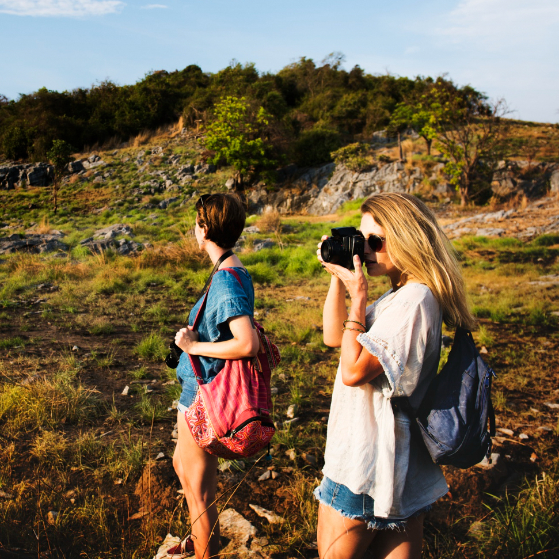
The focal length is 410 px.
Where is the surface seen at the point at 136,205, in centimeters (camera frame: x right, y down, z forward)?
(-834, -430, 2372)

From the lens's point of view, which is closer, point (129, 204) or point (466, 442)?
point (466, 442)

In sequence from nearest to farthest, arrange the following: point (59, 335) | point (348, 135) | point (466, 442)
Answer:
point (466, 442) < point (59, 335) < point (348, 135)

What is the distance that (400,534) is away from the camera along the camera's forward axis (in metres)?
1.33

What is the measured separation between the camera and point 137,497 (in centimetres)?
252

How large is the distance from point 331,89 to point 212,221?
36.6 meters

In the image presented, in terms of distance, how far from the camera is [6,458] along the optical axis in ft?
9.03

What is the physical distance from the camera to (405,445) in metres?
1.31

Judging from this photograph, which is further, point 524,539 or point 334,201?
point 334,201

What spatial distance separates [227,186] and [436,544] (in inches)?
1016

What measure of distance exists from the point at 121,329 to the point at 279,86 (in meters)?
35.5

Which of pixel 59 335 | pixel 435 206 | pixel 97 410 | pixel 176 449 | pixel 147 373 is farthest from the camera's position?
pixel 435 206

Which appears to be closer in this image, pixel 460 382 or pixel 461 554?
pixel 460 382

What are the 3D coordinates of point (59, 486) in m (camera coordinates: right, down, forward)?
(-1.36, 1.28, 2.52)

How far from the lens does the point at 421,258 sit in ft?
4.41

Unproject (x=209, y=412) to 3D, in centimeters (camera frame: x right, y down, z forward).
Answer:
(-26, 50, 152)

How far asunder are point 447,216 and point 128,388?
15.4 metres

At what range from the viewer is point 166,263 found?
894 centimetres

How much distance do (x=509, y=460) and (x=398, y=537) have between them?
2.05m

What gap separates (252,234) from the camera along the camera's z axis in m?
13.0

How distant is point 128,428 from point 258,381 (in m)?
2.12

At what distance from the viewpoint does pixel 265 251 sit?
10207 millimetres

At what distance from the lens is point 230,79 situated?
34599 mm
